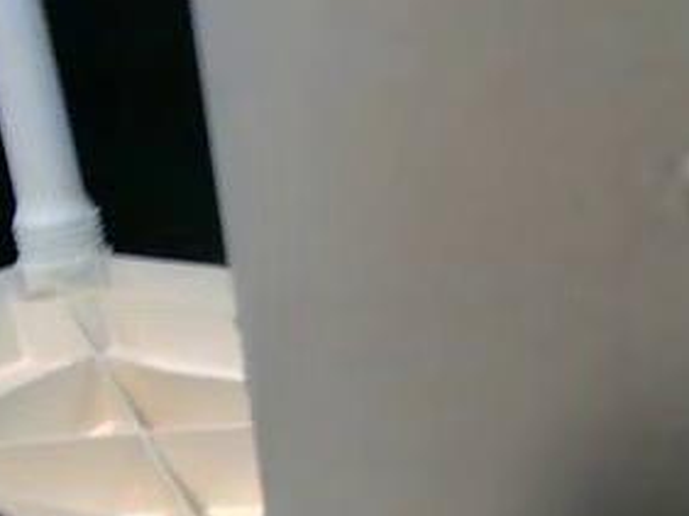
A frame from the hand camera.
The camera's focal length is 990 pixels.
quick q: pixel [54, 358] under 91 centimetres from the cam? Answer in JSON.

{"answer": true}

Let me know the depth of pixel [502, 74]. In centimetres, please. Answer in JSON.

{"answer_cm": 4.3}

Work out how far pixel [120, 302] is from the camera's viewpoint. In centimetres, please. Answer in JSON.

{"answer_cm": 54.7}

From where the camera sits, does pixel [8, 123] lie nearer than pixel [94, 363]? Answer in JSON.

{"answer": false}

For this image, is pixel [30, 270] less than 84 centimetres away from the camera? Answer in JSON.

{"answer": true}

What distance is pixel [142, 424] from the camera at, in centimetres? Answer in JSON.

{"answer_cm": 43.2}

